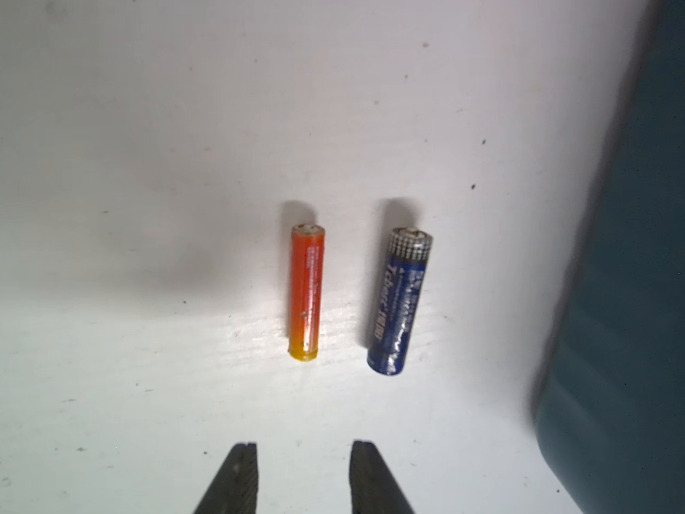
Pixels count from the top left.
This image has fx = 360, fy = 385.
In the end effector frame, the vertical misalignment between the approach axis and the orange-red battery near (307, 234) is 4.5cm up.
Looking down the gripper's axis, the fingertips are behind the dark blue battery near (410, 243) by 3.7cm.
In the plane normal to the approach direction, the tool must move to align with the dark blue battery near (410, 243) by 3.1cm to the right and 4.2cm up.
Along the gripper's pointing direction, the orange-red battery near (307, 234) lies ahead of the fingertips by 3.7cm.
